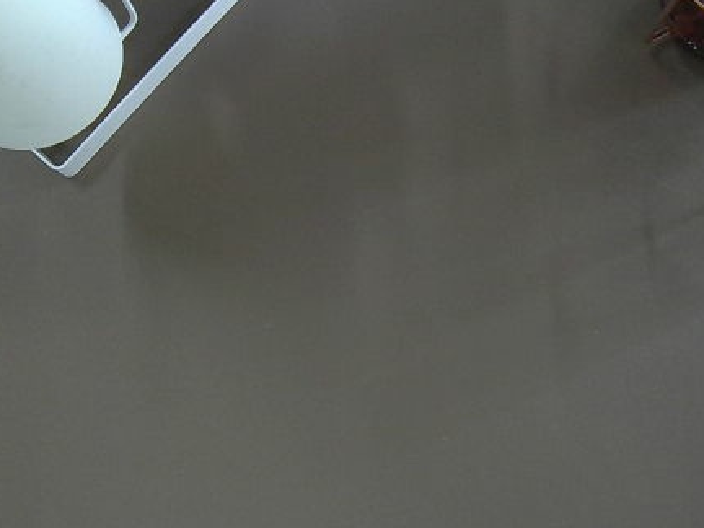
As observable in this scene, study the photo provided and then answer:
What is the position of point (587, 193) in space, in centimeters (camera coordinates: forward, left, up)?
(36.9, -11.5, 3.5)

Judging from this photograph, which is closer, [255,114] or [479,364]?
[479,364]

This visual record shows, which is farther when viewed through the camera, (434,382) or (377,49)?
(377,49)

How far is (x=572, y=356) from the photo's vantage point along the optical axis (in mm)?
357

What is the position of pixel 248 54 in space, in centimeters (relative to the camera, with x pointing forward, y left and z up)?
(39.3, 5.4, 10.9)

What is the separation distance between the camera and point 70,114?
0.959 feet

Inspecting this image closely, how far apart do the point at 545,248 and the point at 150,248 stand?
19.5 centimetres

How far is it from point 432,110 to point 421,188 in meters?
0.04

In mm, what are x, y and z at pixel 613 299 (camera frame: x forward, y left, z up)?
(360, -124, -17)

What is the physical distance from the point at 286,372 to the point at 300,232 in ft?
0.23

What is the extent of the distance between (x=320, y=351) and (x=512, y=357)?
9.2cm

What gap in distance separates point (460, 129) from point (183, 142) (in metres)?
0.14

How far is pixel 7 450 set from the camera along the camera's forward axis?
1.211 ft

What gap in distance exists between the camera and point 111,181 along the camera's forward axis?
0.39m

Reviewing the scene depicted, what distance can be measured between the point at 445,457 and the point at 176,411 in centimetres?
13.0

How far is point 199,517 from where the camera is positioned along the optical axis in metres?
0.36

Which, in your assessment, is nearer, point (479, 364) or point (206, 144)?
point (479, 364)

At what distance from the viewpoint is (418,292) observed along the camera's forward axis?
14.47 inches

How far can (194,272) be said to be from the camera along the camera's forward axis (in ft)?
1.24

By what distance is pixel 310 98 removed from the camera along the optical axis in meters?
0.39

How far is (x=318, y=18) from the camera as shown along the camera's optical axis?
39.4 centimetres
